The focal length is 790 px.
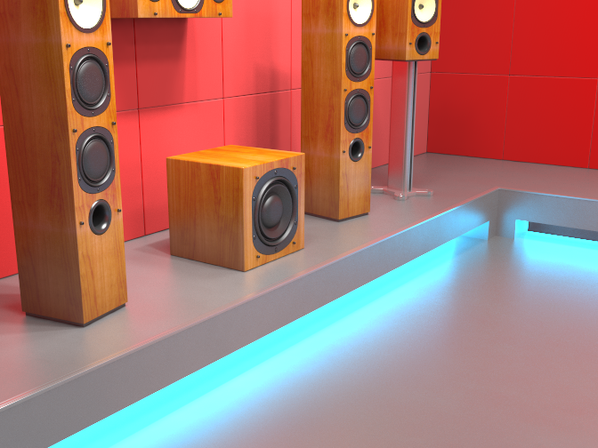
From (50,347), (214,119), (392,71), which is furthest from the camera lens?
(392,71)

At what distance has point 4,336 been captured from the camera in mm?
2109

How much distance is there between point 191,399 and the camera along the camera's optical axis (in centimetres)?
230

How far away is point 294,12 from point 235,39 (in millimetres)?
458

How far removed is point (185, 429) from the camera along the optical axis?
6.97 feet

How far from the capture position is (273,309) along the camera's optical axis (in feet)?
8.31

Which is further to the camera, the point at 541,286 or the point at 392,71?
the point at 392,71

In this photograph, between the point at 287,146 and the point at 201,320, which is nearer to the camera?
the point at 201,320

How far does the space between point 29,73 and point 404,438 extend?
1.38 metres

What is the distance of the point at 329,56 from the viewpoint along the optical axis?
3217 millimetres

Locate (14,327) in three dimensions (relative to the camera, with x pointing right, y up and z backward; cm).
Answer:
(-80, -29, -217)

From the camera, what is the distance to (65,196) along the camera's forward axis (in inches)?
82.3

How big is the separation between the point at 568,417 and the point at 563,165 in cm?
267

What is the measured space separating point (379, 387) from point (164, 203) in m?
1.26

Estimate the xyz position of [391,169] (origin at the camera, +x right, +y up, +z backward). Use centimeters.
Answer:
(45, 27, -389)

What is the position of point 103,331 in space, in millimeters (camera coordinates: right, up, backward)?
(-540, -296, -2152)

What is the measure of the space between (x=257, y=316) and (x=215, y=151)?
0.73 meters

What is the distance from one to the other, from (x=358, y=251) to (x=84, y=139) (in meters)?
1.20

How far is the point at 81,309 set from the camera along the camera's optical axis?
2.16m

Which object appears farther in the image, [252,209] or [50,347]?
[252,209]

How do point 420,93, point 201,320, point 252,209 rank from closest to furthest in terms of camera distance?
point 201,320 < point 252,209 < point 420,93

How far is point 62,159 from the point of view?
6.78 ft

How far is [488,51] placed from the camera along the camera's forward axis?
15.6 ft
